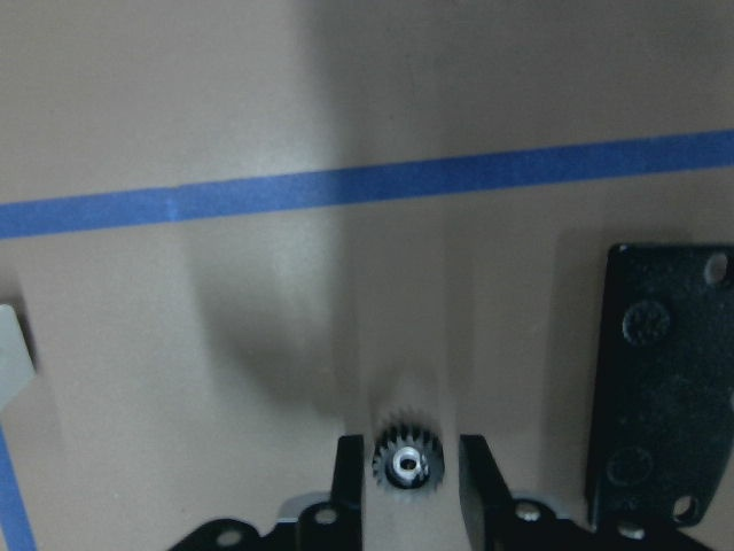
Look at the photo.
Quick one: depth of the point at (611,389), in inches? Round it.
6 inches
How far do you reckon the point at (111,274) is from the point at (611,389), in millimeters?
149 millimeters
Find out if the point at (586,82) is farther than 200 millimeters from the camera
no
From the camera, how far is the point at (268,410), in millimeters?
166 millimeters
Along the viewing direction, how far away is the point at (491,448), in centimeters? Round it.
17 centimeters
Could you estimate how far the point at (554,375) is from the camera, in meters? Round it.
0.16 meters
